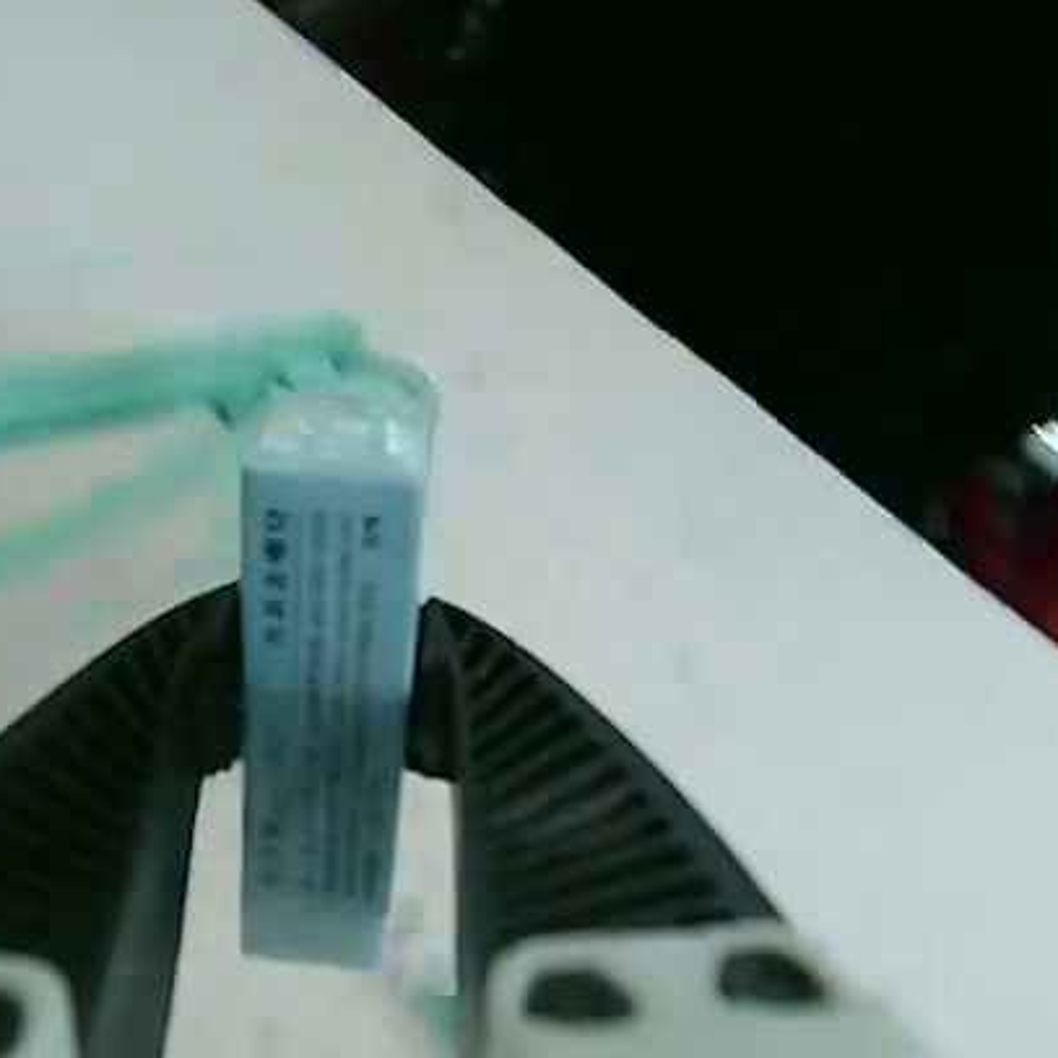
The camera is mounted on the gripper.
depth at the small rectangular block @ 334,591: 120 mm
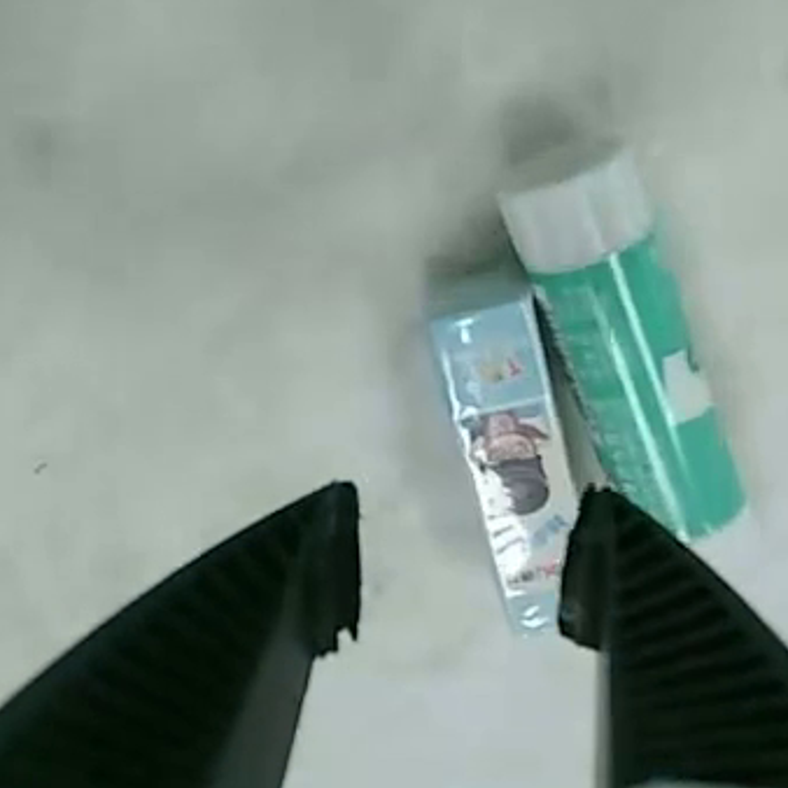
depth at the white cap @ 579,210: 148 mm
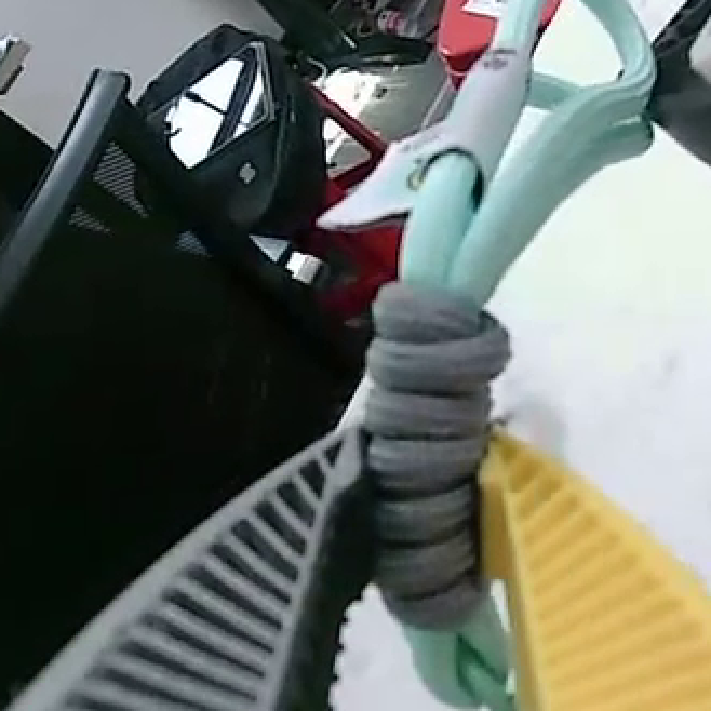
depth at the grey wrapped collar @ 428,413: 122 mm
